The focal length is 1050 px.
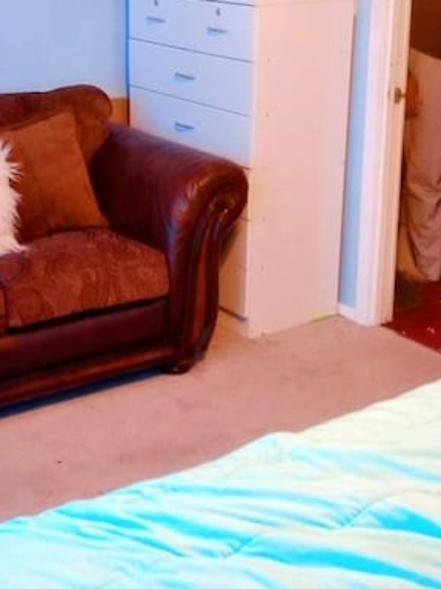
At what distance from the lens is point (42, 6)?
3917 mm

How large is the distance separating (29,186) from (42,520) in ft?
7.13

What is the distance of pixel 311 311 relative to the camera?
4.03 m

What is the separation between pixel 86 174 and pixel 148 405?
847mm

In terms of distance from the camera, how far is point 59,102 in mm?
3738

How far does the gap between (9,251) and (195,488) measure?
194 cm

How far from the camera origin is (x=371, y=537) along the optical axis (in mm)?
1388

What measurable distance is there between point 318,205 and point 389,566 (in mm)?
2670

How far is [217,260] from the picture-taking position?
3470 millimetres

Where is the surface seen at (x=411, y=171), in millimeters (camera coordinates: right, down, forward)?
(772, -501, 4298)

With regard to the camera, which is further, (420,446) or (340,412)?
(340,412)

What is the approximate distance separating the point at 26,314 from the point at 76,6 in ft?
4.87

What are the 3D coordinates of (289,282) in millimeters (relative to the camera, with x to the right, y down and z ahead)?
(254, -48, 3920)

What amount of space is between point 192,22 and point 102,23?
506 millimetres

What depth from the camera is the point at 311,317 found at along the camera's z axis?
13.3ft

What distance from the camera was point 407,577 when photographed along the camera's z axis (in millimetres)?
1324

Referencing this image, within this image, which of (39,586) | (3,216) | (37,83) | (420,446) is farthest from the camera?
(37,83)

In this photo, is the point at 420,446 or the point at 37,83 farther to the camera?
the point at 37,83

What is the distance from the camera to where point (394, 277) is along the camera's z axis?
13.5ft

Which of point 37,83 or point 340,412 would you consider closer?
point 340,412

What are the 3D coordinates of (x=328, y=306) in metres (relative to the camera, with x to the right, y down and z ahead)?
(0.41, 0.04, 4.08)

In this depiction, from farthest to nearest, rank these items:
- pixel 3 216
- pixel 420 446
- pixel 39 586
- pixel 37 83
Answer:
pixel 37 83 > pixel 3 216 > pixel 420 446 > pixel 39 586

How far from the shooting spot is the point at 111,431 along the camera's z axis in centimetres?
317
